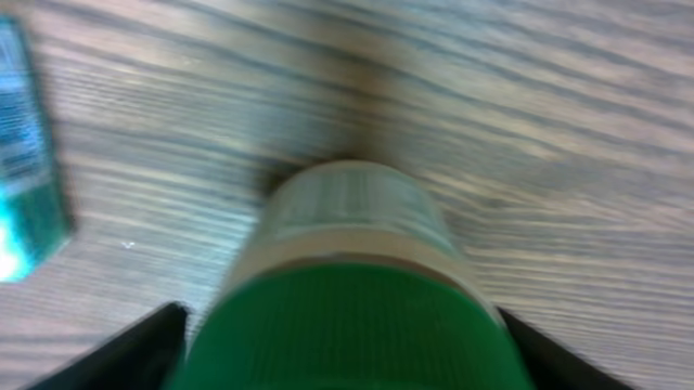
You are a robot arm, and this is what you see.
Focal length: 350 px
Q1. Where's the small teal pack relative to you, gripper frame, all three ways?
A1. It needs 0.098 m to the left, 0.016 m up and 0.024 m forward.

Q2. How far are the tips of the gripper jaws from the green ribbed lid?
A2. It measures 0.042 m.

